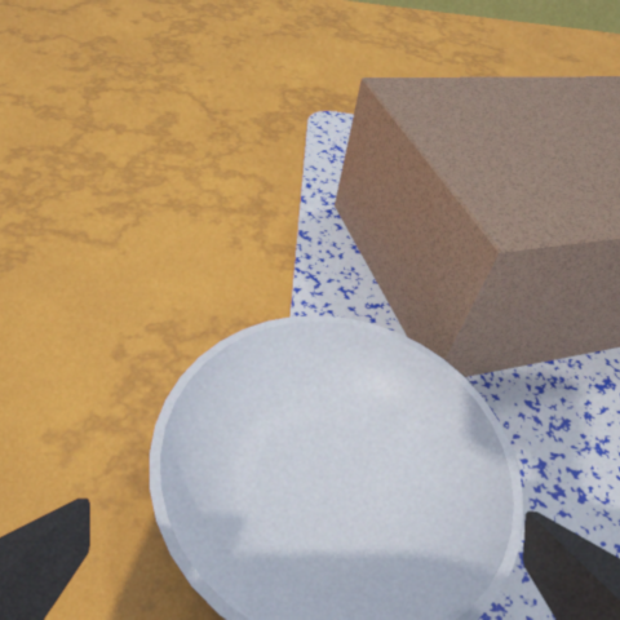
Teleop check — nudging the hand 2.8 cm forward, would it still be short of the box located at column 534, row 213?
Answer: Yep.
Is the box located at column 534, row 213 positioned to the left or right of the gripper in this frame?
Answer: Right.
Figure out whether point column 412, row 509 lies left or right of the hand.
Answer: Right.
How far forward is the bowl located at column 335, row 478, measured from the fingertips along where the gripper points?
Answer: Around 5.2 cm.
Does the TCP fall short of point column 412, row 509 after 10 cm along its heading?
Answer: Nope.
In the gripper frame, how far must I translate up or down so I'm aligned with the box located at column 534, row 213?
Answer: Up: 8.3 cm.
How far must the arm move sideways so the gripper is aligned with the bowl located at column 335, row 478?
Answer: Right: 0.9 cm.
